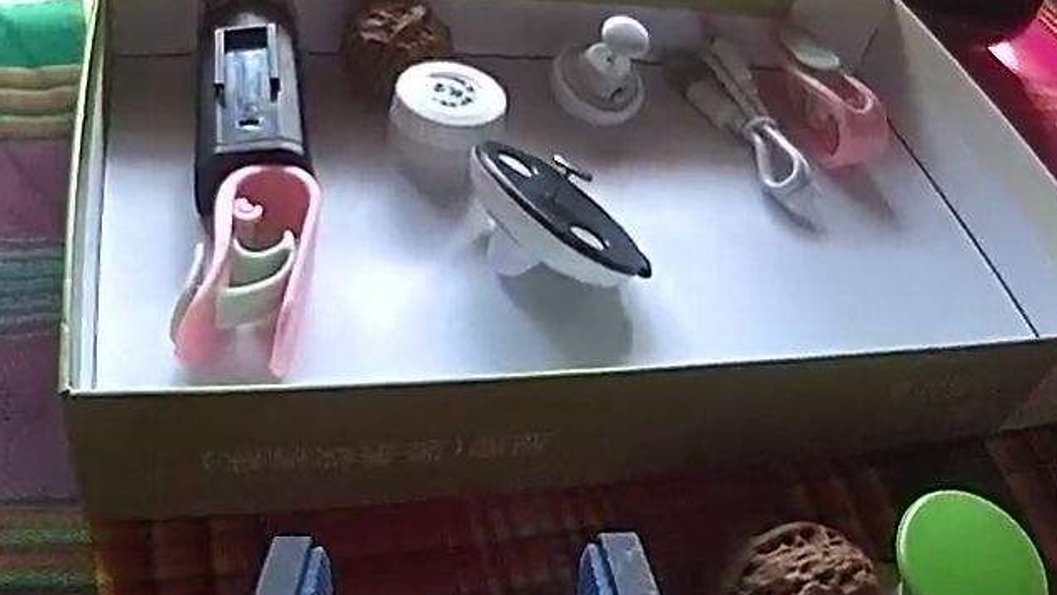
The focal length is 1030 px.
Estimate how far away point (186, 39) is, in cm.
26.2
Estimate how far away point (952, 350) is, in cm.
18.6
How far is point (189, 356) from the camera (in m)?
0.189
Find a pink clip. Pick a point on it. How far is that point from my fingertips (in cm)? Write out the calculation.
Where the fingertips would meet: pixel (450, 573), depth ≈ 13.1 cm
Pink clip: pixel (244, 279), depth ≈ 20.1 cm
Forward = object depth - fingertip depth = 20.1 - 13.1 = 7.0 cm
Right of the fingertips ≈ -4.1 cm
Down from the fingertips ≈ -4.0 cm
Straight-line distance = sqrt(forward^2 + right^2 + down^2) = sqrt(7.0^2 + (-4.1)^2 + (-4.0)^2) = 9.0 cm
